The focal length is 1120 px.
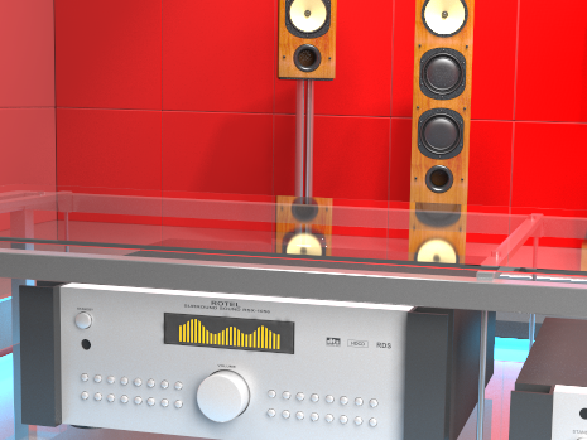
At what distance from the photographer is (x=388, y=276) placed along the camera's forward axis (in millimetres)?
985

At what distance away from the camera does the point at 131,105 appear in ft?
16.0

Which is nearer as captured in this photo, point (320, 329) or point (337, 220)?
point (320, 329)

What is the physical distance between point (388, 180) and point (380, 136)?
183 mm

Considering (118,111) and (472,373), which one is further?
(118,111)

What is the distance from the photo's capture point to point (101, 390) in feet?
3.71

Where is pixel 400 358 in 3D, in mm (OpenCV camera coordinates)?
(100, 129, 1033)

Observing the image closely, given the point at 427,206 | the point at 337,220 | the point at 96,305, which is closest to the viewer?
the point at 96,305

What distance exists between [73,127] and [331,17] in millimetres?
1471

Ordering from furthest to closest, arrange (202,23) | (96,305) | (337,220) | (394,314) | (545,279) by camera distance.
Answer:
(202,23)
(545,279)
(337,220)
(96,305)
(394,314)

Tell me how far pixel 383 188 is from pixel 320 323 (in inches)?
140

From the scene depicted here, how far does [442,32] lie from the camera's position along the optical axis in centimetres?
390

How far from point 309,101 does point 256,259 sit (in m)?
2.83

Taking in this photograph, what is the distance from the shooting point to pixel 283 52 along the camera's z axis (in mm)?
4049

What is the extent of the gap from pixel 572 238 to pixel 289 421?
351mm

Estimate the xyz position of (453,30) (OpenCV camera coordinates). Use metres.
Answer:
(0.56, -0.66, 3.89)

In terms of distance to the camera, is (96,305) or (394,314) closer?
(394,314)

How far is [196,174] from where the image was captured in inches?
190

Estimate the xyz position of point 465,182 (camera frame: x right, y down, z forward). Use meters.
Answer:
(0.61, -0.13, 3.94)

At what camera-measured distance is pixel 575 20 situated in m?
4.29

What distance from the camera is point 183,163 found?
4.83 m

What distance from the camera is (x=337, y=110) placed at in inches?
181

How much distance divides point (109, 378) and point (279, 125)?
3612mm
